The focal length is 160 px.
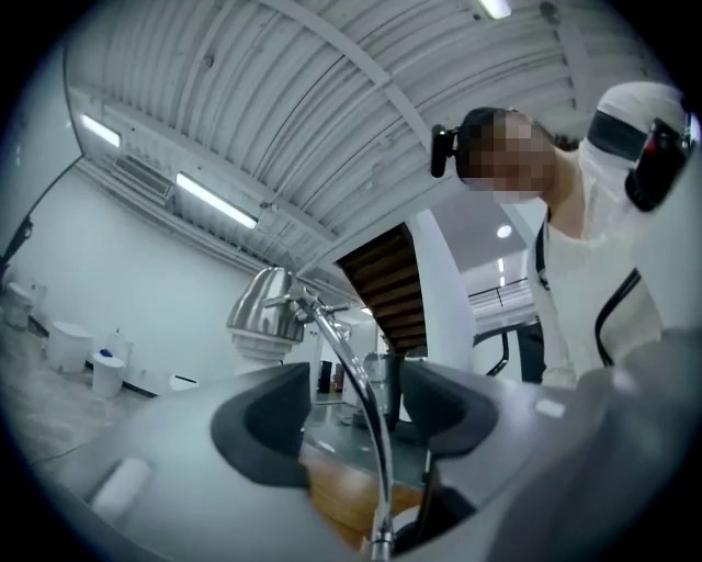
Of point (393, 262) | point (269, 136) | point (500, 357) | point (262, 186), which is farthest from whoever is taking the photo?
point (393, 262)

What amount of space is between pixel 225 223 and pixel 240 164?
44.30 inches

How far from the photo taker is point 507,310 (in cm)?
403.2

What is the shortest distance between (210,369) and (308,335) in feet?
5.914

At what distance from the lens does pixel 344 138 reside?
1.205 metres

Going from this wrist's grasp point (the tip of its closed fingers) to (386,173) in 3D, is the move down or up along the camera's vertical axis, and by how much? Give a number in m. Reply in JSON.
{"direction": "up", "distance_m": 1.147}

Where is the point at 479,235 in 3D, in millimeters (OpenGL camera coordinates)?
(2452, 921, -2726)

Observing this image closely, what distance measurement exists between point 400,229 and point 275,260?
2287 millimetres

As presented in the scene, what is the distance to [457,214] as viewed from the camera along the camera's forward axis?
8.012 feet

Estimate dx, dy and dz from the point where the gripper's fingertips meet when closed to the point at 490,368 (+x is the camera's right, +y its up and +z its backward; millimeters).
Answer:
(914, -529, -748)

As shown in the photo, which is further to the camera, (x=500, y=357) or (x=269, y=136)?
(x=269, y=136)

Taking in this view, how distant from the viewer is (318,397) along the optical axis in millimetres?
3332

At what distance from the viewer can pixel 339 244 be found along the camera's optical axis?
206.7 centimetres

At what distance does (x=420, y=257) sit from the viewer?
1361 millimetres

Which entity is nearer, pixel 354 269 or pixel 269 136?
pixel 269 136

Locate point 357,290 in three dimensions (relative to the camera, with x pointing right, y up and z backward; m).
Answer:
(0.040, -0.126, -2.612)

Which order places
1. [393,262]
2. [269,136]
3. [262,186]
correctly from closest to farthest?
[269,136], [262,186], [393,262]

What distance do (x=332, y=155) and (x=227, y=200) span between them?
1.246 meters

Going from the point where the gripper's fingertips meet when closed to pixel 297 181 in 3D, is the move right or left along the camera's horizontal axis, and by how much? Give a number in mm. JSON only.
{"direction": "left", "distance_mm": 627}

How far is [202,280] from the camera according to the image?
2.010 m

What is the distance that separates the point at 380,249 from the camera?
2.122 metres

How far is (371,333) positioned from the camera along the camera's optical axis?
3439 millimetres

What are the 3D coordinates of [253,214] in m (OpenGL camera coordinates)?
(-1.384, 0.935, -1.982)

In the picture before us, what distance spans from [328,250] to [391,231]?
85.9 centimetres

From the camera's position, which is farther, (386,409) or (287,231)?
(287,231)

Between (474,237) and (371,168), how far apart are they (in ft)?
8.528

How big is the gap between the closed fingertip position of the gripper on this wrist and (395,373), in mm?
2187
